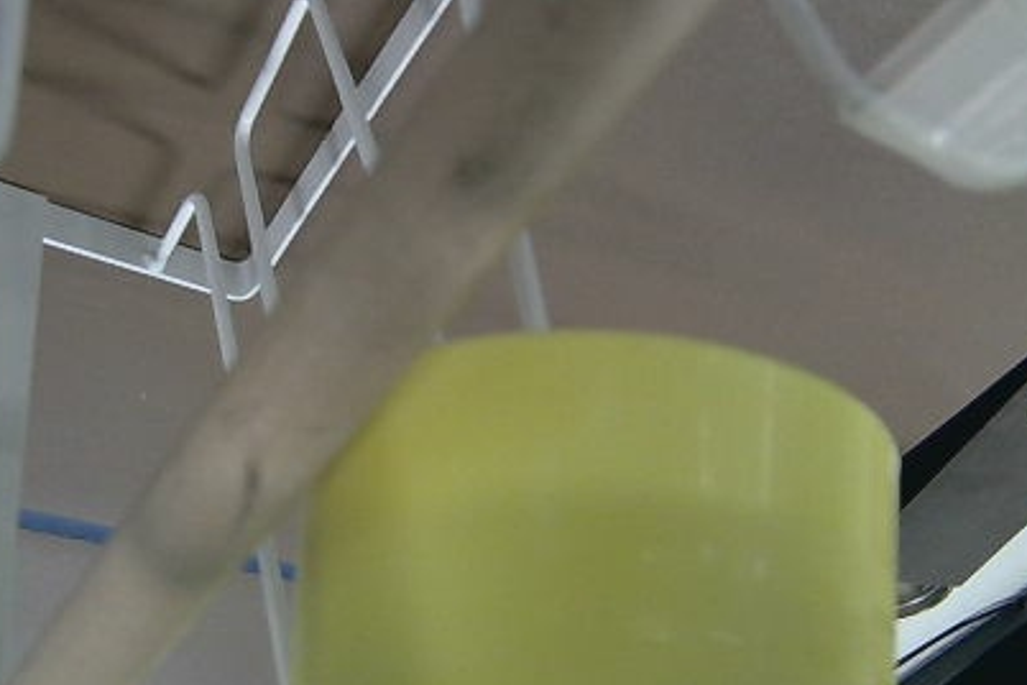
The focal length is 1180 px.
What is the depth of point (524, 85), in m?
0.09
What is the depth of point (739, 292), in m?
0.37
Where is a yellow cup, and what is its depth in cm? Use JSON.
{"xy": [596, 681], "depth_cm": 10.2}
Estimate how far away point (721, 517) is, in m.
0.11
